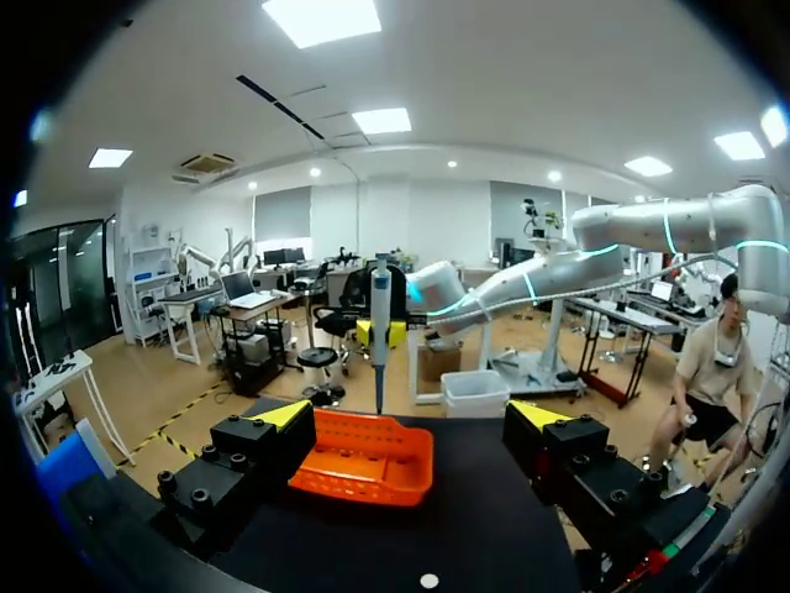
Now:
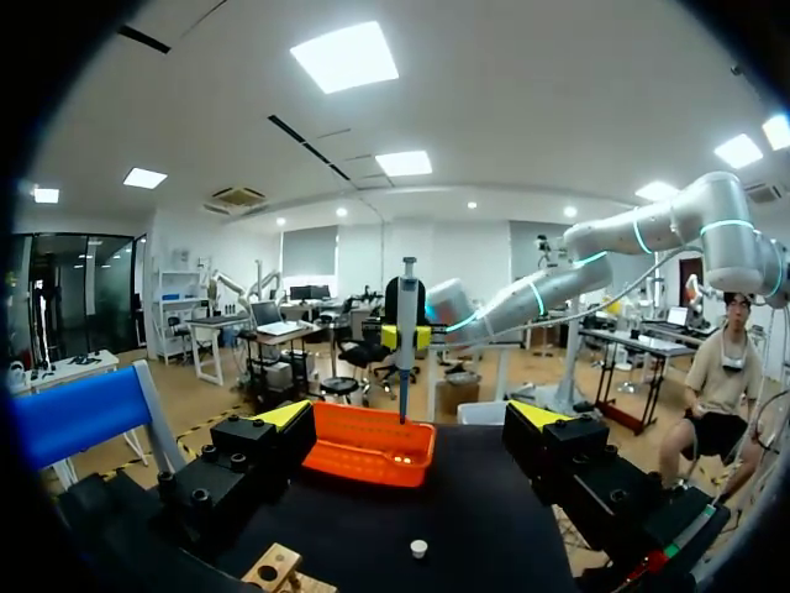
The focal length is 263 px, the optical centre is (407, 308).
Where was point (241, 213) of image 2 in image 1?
[211, 180]
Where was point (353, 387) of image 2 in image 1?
[332, 358]
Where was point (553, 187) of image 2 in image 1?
[539, 150]
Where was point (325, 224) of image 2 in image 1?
[298, 185]
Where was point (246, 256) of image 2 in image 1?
[217, 223]
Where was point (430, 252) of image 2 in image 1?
[407, 210]
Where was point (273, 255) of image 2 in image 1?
[245, 219]
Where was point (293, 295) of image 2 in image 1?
[266, 260]
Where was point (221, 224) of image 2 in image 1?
[191, 193]
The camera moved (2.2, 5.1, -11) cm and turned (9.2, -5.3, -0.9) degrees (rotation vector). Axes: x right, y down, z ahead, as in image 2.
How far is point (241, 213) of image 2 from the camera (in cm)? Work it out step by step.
Same point in image 1: (211, 180)
Lens distortion: too large to triangulate
Depth by eye ≈ 403.5 cm
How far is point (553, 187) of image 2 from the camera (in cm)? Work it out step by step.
Same point in image 1: (539, 150)
Lens distortion: too large to triangulate
Depth by eye ≈ 310.9 cm
